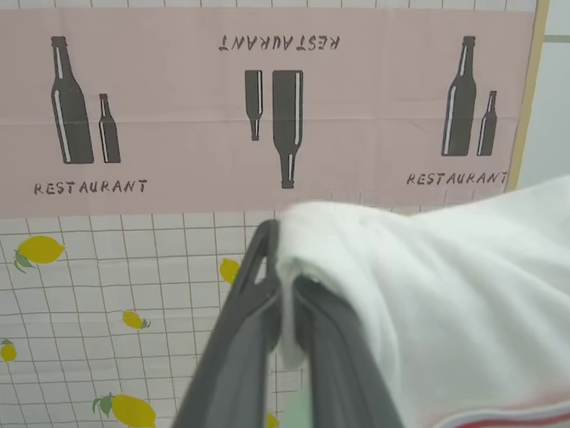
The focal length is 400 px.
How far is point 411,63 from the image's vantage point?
0.60 m

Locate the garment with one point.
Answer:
[483, 284]

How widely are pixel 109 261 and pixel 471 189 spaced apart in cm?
62.0

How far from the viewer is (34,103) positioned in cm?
54.7

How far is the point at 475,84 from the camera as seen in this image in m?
0.62

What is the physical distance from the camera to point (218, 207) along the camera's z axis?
0.64 meters

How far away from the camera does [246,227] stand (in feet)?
2.15

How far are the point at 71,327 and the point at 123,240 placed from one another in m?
0.20

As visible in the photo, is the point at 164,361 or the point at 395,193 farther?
the point at 164,361

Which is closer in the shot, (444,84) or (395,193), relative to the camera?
(444,84)

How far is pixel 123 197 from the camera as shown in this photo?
0.61m

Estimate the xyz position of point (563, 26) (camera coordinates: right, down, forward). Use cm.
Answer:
(56.3, -37.8, 78.9)

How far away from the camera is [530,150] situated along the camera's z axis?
866 millimetres

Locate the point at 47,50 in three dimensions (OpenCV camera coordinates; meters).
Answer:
(-0.330, -0.227, 0.526)

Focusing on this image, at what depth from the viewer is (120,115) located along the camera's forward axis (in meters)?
0.57

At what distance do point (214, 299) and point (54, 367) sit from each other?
331mm

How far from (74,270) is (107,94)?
298mm

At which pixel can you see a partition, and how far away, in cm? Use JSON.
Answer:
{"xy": [76, 113], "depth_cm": 56.0}
